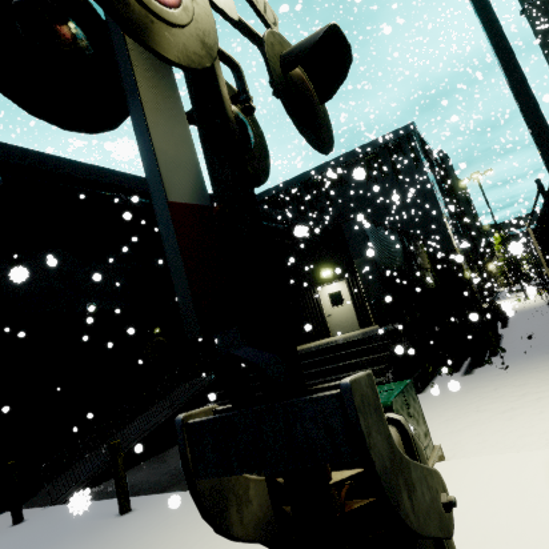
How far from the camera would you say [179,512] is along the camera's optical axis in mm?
7238

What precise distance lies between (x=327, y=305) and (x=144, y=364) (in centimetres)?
872

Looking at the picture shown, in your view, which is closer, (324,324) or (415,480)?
(415,480)

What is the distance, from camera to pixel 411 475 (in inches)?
62.0

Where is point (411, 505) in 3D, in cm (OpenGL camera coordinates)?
(45, -74, -149)

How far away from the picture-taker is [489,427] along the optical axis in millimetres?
7299

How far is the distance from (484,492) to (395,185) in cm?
3298

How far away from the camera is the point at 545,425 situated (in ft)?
21.8

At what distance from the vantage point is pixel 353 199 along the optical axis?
3712 centimetres

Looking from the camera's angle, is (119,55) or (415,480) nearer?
(119,55)

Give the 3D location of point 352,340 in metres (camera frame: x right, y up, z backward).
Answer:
(2.46, -1.96, -13.62)

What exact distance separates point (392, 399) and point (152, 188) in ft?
16.4

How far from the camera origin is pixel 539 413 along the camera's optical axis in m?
7.23

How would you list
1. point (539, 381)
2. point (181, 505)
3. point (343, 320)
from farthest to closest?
point (343, 320) > point (539, 381) > point (181, 505)

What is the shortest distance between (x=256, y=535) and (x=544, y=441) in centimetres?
576

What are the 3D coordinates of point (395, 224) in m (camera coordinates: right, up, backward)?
(10.21, 4.39, -35.40)

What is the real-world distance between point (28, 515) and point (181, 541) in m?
5.97

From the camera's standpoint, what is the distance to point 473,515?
4477 mm

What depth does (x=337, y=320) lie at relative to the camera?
2088 centimetres

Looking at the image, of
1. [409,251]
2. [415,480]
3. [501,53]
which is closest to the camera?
[415,480]

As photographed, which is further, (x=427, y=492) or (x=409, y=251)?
(x=409, y=251)

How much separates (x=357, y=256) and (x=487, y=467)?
49.2 ft

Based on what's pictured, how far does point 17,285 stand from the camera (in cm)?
1431
